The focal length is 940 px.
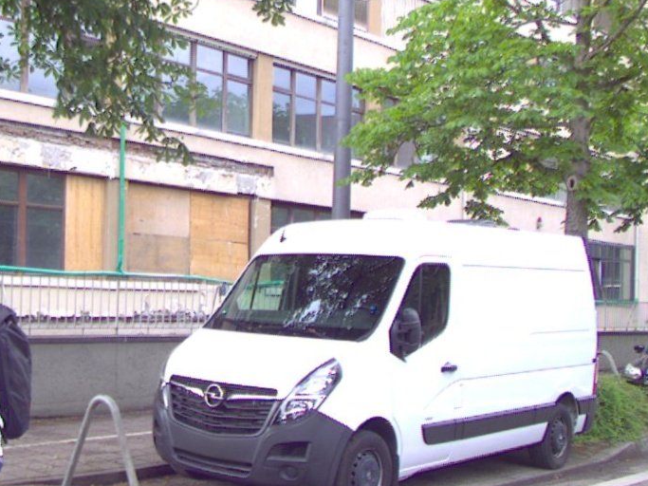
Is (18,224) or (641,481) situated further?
(18,224)

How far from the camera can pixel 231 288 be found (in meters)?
9.06

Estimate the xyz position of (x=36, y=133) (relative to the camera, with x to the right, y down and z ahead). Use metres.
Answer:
(-6.83, -2.58, 21.95)

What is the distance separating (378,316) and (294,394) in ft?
3.50

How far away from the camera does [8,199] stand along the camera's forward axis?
21.4 m

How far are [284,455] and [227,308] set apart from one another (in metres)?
2.01

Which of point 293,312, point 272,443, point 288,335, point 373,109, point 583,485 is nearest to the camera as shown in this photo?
point 272,443

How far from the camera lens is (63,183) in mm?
22719

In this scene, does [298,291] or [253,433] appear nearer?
[253,433]

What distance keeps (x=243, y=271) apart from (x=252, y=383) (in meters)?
1.81

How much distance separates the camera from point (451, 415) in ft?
28.3

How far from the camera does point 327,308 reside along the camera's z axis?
9712 mm

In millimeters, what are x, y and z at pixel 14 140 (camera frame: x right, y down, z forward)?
(-7153, -2340, 21240)

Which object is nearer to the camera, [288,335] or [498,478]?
[288,335]

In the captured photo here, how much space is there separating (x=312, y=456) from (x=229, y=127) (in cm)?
2135

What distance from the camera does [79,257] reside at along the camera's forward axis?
2303 cm

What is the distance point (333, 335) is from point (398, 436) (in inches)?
37.6

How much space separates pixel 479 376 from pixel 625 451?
3.70m

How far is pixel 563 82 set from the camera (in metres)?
12.7

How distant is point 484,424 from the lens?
9074mm

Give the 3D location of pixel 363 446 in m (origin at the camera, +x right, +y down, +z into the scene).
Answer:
(0.29, 1.53, 7.53)

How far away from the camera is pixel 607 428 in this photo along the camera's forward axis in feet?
40.5

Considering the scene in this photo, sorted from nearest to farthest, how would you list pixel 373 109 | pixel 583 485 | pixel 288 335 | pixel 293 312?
pixel 288 335 → pixel 293 312 → pixel 583 485 → pixel 373 109
